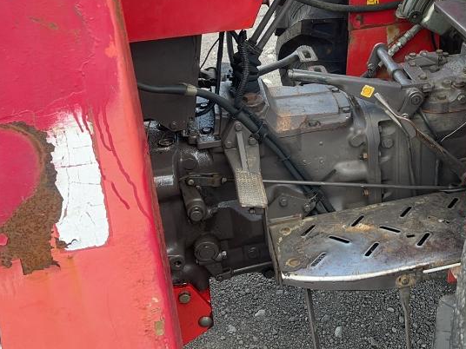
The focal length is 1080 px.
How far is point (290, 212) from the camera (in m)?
2.826
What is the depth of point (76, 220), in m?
2.014
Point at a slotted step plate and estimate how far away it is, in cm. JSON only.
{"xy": [371, 243], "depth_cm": 267.2}
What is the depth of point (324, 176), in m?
2.847
